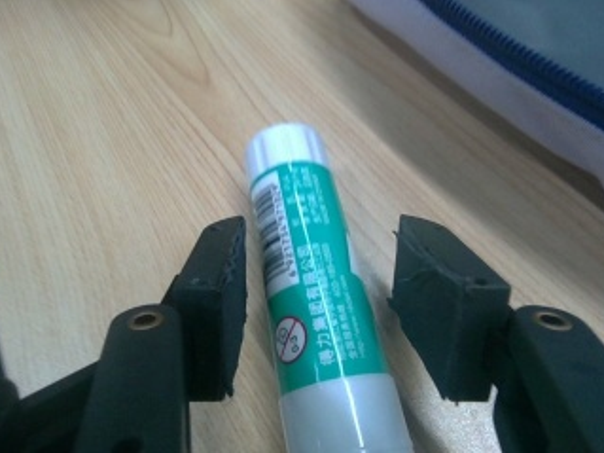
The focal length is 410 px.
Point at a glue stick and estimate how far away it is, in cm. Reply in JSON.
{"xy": [339, 400], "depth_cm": 7.1}
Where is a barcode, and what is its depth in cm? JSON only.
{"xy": [281, 277], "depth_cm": 8.6}
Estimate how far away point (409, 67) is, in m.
0.162
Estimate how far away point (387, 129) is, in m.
0.146
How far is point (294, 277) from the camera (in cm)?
8.4
